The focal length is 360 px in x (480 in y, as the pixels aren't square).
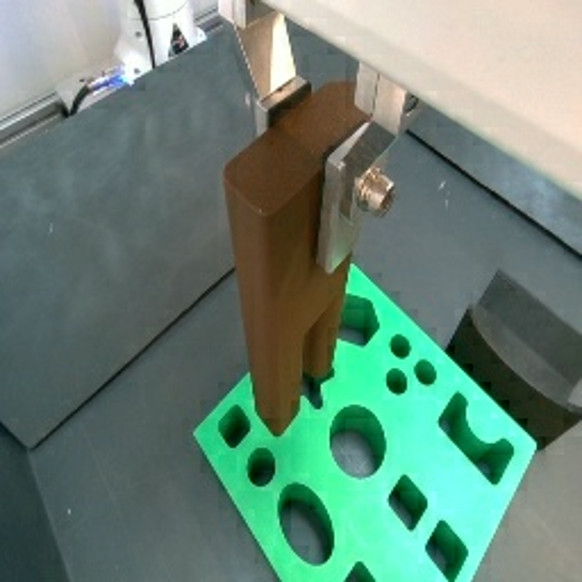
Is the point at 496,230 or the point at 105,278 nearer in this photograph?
the point at 105,278

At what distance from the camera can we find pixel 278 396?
0.627 ft

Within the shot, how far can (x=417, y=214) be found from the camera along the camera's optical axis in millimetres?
529

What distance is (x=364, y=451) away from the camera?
1.226 feet

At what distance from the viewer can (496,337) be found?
1.391 feet

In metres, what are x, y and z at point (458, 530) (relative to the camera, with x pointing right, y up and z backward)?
(0.146, -0.149, -0.296)

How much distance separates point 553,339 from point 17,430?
1.959 feet

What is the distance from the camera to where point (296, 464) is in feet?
1.06

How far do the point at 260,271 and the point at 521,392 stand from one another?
0.34m

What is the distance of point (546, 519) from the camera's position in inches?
13.49

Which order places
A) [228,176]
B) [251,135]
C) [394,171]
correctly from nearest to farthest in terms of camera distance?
[228,176] < [251,135] < [394,171]

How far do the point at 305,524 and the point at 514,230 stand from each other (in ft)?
1.40

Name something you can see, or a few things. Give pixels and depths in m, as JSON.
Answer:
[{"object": "flat green block", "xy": [230, 426], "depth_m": 0.368}]

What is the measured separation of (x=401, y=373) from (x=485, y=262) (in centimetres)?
21.7

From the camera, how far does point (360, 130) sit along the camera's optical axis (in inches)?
4.84

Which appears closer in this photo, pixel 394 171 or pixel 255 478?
pixel 255 478

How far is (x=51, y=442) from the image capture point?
1.286 ft

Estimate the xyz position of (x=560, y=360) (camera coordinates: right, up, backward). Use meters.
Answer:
(0.313, -0.057, -0.400)
